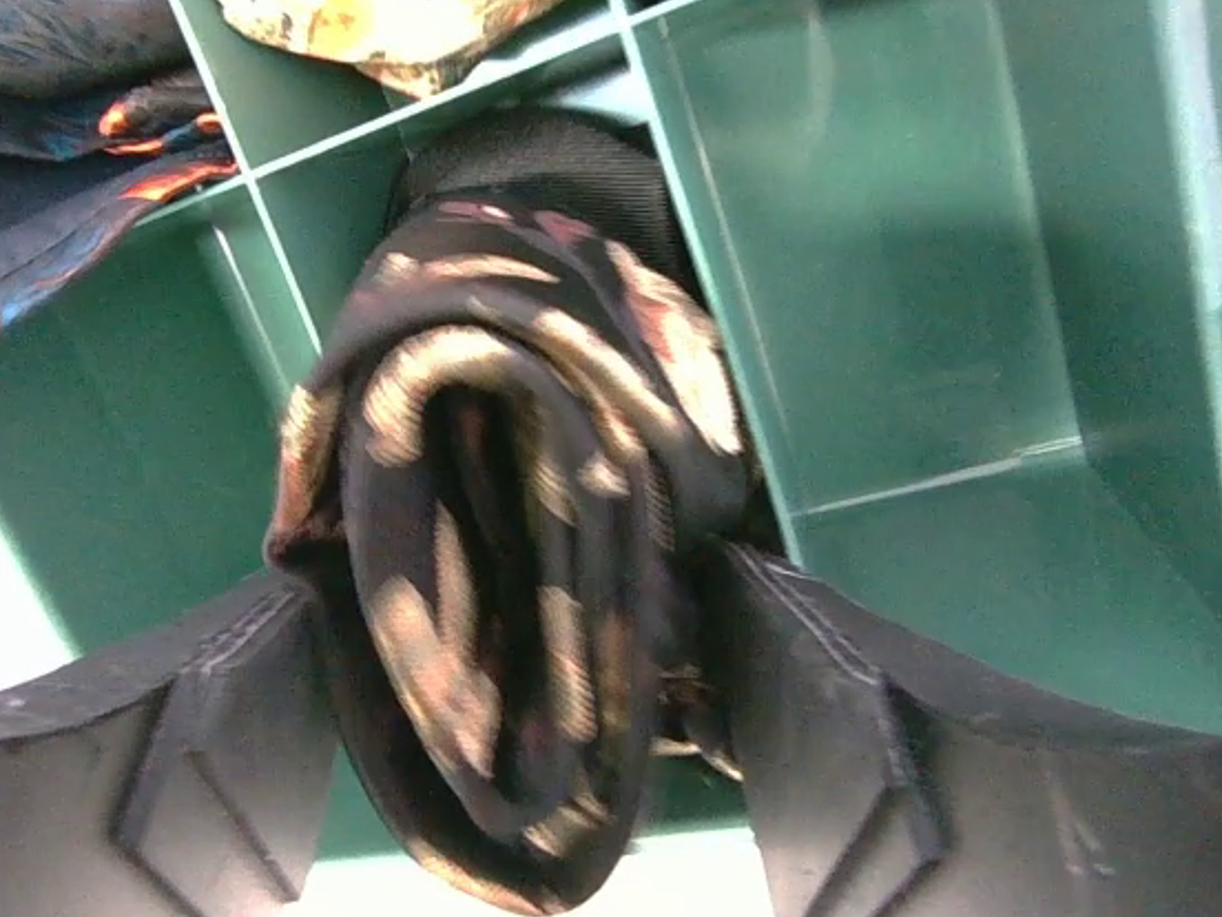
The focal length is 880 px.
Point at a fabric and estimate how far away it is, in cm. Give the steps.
Pixel: (514, 441)
Edges: (272, 518), (686, 578)
Size in pixels = √((686 − 272)² + (578 − 518)²) = 418 px
Actual size ≈ 5.5 cm
Distance from the camera = focal length × actual size / size in pixels = 880 × 5.5 / 418 = 11.6 cm
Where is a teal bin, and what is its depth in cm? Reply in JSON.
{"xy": [953, 131], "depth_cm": 16.8}
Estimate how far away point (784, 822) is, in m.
0.116
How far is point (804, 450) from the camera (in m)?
0.196
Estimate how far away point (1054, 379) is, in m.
0.179
